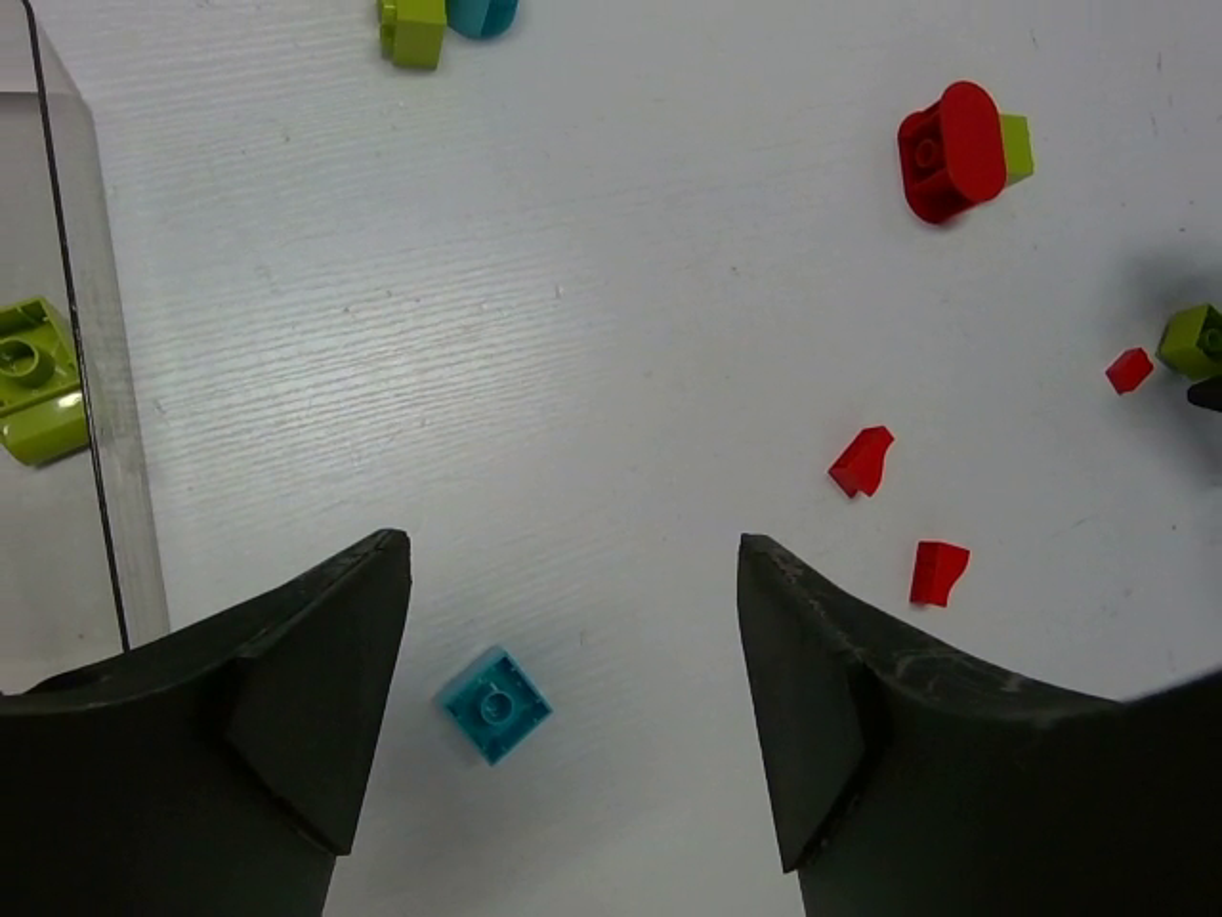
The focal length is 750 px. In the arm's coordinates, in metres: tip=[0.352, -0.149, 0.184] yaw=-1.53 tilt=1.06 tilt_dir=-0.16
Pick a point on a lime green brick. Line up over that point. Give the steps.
Lime green brick: at (422, 39)
Going straight down, the gripper lands at: (444, 560)
Gap right in the image ≈ -0.020 m
Gap up in the image ≈ 0.210 m
Image right, in the arm's axes = (cos(yaw), sin(yaw)) = (cos(-1.53), sin(-1.53)) = (0.041, -0.999)
Image up, in the arm's axes = (-sin(yaw), cos(yaw)) = (0.999, 0.041)
Move = gap right × image right + gap up × image up = -0.020 × (0.041, -0.999) + 0.210 × (0.999, 0.041) = (0.209, 0.029) m
Target = tip + move = (0.352, -0.149) + (0.209, 0.029) = (0.561, -0.120) m
Length of the move = √(0.209² + 0.029²) = 0.211 m
Lined up before moving (within 0.02 m)? 0.211 ≥ 0.02, so no
